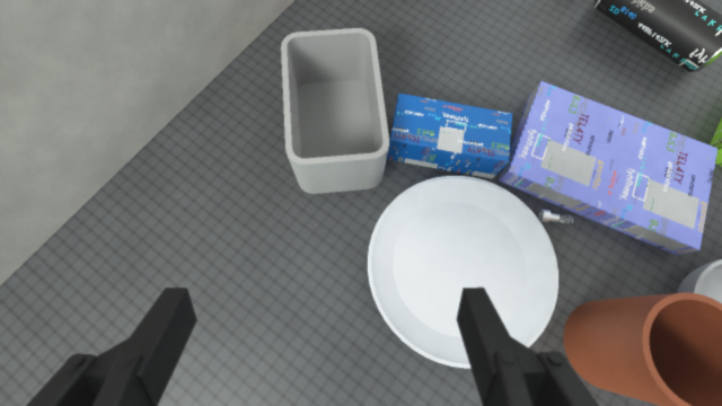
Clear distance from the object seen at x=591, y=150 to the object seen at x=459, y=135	6 mm
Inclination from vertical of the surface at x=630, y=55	90°
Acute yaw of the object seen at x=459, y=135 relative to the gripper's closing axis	11°
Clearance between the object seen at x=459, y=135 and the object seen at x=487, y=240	8 mm
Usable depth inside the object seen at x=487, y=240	11 mm
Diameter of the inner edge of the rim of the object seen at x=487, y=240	164 mm
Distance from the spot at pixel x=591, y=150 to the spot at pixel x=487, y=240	132 mm
